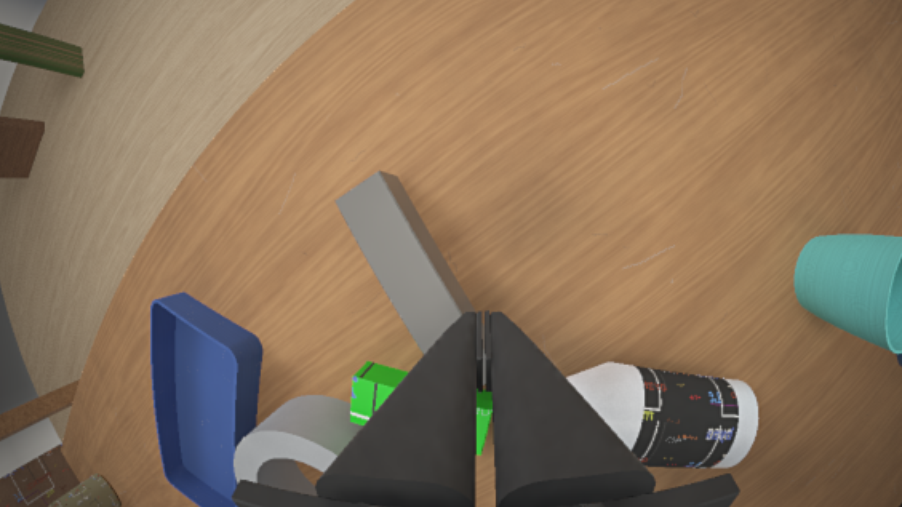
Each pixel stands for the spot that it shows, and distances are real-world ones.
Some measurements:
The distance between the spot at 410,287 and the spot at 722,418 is 16.8 cm.
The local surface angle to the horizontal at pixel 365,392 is 0 degrees.
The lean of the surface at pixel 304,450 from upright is 90 degrees.
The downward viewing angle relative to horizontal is 79 degrees.
